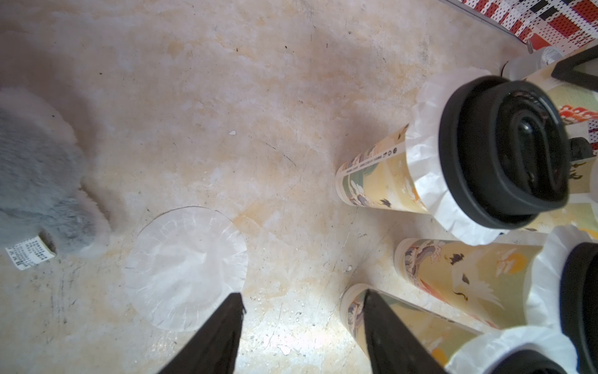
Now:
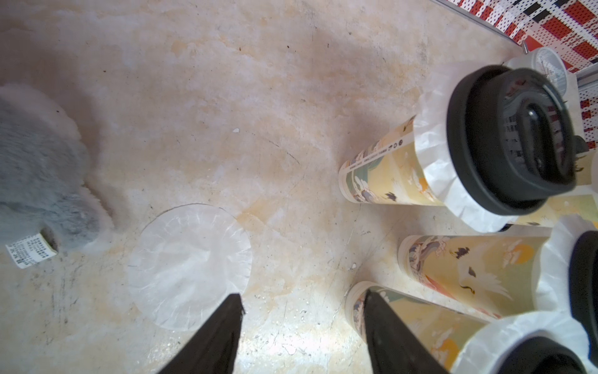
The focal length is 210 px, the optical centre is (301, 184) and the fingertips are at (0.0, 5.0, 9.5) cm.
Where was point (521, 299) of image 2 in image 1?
[512, 308]
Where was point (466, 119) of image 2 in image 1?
[458, 132]
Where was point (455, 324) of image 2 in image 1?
[445, 334]
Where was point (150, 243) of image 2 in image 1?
[146, 245]
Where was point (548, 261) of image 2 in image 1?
[539, 273]
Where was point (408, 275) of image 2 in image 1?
[404, 278]
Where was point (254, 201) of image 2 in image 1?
[250, 204]
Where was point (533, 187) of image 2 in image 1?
[523, 203]
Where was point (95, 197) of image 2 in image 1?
[92, 200]
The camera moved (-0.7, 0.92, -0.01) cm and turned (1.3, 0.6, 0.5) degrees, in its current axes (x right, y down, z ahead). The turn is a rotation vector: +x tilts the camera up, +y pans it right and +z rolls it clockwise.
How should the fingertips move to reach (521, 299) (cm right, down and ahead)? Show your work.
Same point in image 1: (512, 308)
Lens distortion: small
Corrected for the turn = (512, 308) rotated by (-1.3, -0.6, -0.5) degrees = (512, 311)
Disparity in y = 311 - 299 = 12 px
Pixels from centre = 311 - 184 = 127 px
Depth = (focal length * move down - pixels from centre * move ahead) / disparity = (210 * 0.92 - 127 * (-0.01)) / 12 = (193.2 - (-1.27)) / 12 = 194.47 / 12 = 16.2 cm
Right of the camera ≈ 16.9 cm
Down from the camera ≈ 8.3 cm
From the fingertips = (right, down, depth) - fingertips = (16.9, 8.3, 16.2) - (0.0, 5.0, 9.5) = (16.9, 3.3, 6.7) cm
Would the fingertips close on that exact spot? no
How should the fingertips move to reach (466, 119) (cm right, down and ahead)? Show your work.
Same point in image 1: (458, 132)
Lens distortion: small
Corrected for the turn = (458, 132) rotated by (-1.3, -0.6, -0.5) degrees = (453, 136)
Disparity in y = 136 - 119 = 17 px
Pixels from centre = 136 - 184 = -48 px
Depth = (focal length * move down - pixels from centre * move ahead) / disparity = (210 * 0.92 - (-48) * (-0.01)) / 17 = (193.2 - 0.48) / 17 = 192.72 / 17 = 11.3 cm
Right of the camera ≈ 8.8 cm
Down from the camera ≈ -3.3 cm
From the fingertips = (right, down, depth) - fingertips = (8.8, -3.3, 11.3) - (0.0, 5.0, 9.5) = (8.8, -8.3, 1.8) cm
Would the fingertips close on that exact spot? no
